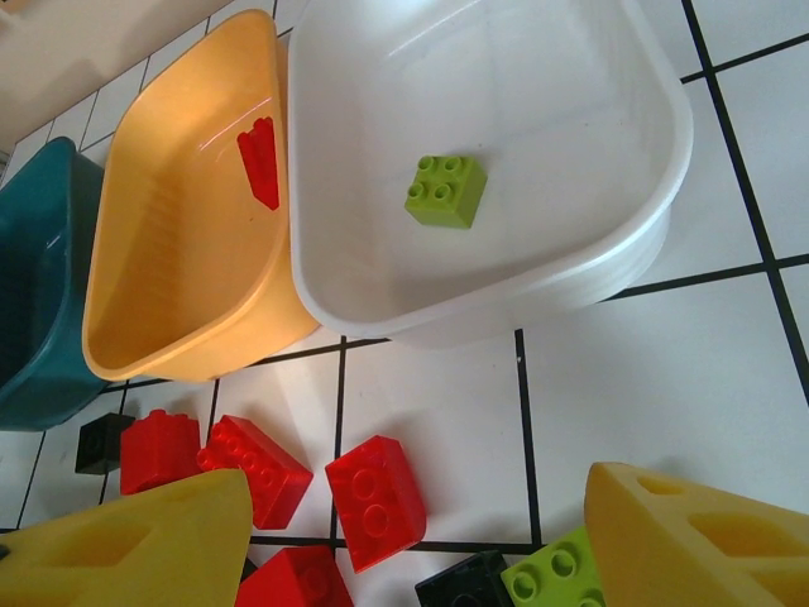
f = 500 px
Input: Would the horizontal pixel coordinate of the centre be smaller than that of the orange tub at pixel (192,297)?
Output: no
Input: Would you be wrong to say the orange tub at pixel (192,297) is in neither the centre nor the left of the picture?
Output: yes
